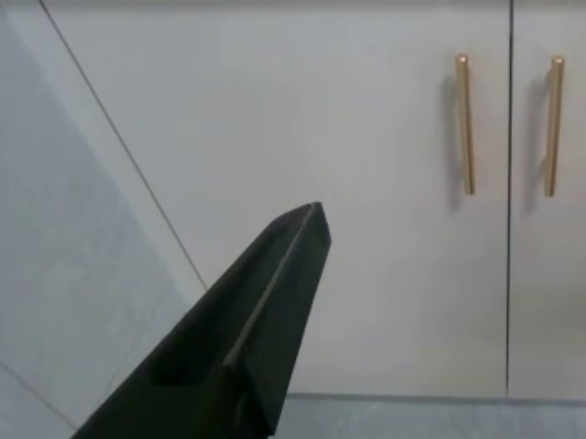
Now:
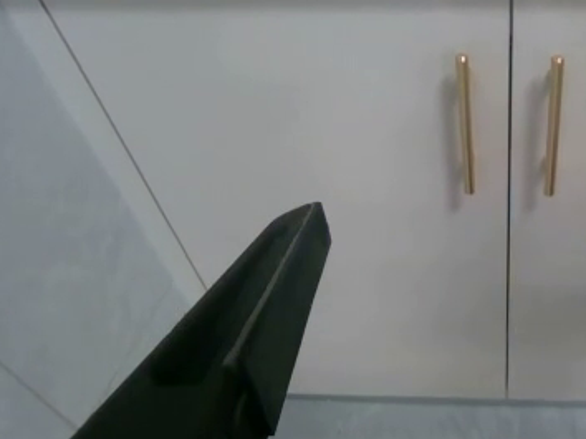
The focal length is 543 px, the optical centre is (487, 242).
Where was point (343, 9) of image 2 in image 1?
[343, 9]
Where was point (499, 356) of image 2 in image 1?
[499, 356]
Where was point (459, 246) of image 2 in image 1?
[459, 245]
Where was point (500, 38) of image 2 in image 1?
[501, 39]
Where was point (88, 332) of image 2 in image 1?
[89, 332]
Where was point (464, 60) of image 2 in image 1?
[464, 60]
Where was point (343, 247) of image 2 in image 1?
[343, 247]
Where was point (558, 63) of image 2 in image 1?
[559, 63]
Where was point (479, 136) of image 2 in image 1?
[479, 136]
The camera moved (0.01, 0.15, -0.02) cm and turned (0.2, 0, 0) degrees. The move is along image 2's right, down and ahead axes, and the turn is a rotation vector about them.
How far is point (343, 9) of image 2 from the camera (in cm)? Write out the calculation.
In image 1: (343, 9)
Lens distortion: small
Without the rotation = (343, 9) rotated by (-0.2, 0, 0) degrees = (343, 11)
Shift in y = 11 − 9 = 2 px, too small to triangulate
Depth ≈ 43.0 cm
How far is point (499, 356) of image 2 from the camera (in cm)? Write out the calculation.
In image 1: (499, 356)
Lens distortion: small
Without the rotation = (499, 356) rotated by (-0.2, 0, 0) degrees = (499, 358)
Shift in y = 358 − 356 = 2 px, too small to triangulate
Depth ≈ 78.2 cm
